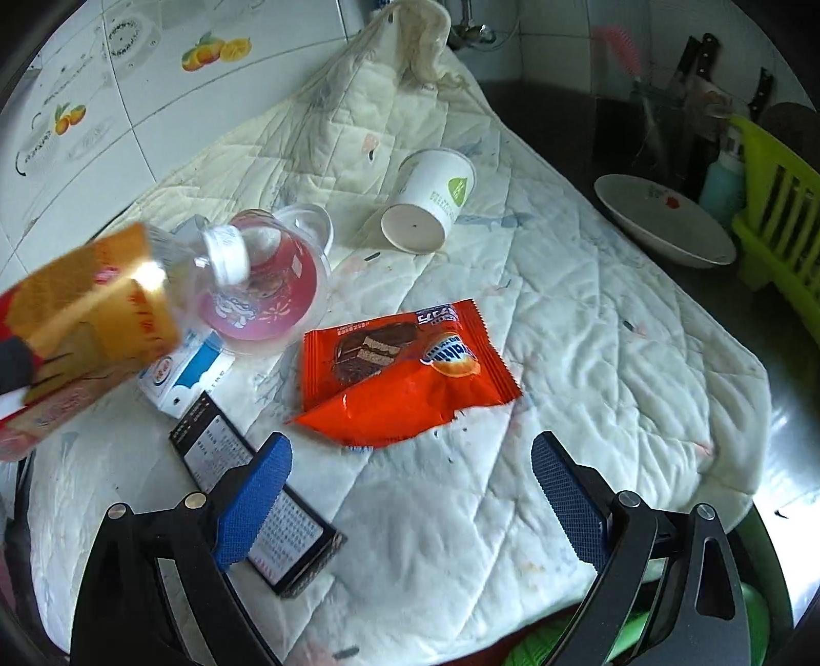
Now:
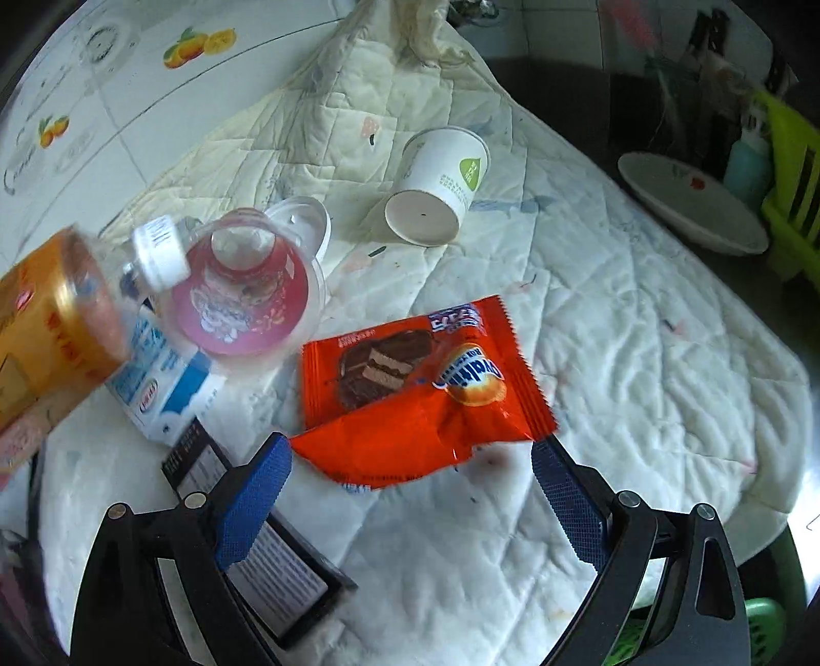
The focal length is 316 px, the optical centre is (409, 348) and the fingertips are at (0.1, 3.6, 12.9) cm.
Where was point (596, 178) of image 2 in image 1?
[571, 197]
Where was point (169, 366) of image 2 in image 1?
[184, 344]
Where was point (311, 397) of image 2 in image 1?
[311, 375]
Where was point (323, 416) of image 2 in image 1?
[321, 390]
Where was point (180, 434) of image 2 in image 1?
[189, 406]
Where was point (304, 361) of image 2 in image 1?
[305, 346]
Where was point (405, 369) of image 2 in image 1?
[394, 351]
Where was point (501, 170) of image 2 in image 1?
[486, 189]
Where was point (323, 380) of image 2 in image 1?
[322, 361]
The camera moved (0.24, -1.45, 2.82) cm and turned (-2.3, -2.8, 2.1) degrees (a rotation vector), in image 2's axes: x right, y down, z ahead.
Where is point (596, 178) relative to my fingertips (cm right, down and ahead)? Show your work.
Same point in image 1: (571, 197)
Lens distortion: too large to triangulate
Depth by eye: about 21.3 cm
Right of the camera: about 16.6 cm
Down from the camera: about -15.0 cm
From the fingertips = (right, down, depth) - fingertips = (16.6, -15.0, 21.3) - (0.1, 3.6, 12.9) = (16.5, -18.6, 8.4) cm
Between the fingers? no
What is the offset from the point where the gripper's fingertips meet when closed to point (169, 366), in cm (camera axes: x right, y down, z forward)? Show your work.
Same point in image 1: (184, 344)
Lens distortion: too large to triangulate
Depth by eye: about 14.4 cm
Right of the camera: about -13.9 cm
Down from the camera: about 1.0 cm
From the fingertips = (right, down, depth) - fingertips = (-13.9, 1.0, 14.4) - (0.1, 3.6, 12.9) = (-14.0, -2.6, 1.5) cm
Between the fingers? no
